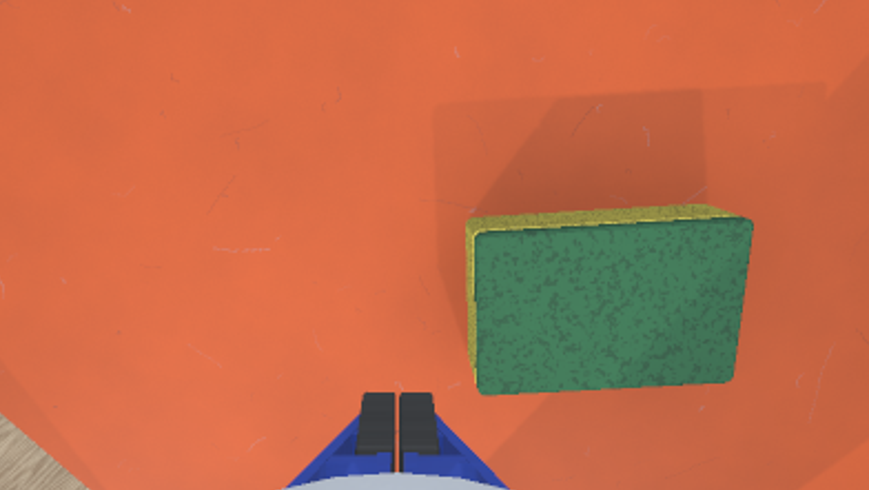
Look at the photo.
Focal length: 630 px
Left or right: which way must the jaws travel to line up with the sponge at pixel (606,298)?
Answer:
right
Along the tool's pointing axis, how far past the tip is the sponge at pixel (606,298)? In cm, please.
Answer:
7.3
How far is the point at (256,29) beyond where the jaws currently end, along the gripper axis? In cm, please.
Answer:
10.0
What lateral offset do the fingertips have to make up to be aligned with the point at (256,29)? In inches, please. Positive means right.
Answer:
-1.9
